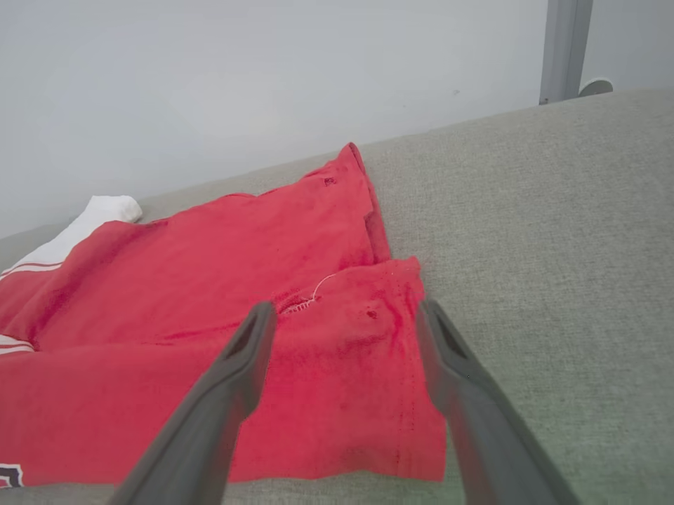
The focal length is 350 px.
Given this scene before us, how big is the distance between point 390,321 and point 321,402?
49 mm

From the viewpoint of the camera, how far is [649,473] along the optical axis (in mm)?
120

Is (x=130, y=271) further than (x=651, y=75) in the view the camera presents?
No

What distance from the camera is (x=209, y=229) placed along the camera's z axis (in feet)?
0.956

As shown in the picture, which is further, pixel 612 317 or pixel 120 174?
pixel 120 174

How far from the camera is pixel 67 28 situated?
414 millimetres

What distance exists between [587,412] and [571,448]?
1.6 cm

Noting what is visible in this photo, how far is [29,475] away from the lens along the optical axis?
19.1 cm

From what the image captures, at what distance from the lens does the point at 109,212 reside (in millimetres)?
370

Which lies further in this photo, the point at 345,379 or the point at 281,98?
the point at 281,98

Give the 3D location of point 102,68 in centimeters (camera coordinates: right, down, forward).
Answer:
(-31.4, -24.8, 45.4)

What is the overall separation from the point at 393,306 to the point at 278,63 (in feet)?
1.324

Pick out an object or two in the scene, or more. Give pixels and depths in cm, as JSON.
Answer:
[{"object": "pale bare wall", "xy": [170, 84], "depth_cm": 47.0}]

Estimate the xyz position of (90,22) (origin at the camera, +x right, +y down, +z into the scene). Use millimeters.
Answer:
(-303, -284, 411)

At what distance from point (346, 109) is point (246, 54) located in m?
0.149

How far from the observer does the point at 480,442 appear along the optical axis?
0.214 feet

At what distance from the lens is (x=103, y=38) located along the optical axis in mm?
425

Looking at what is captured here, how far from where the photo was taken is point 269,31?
0.423 metres
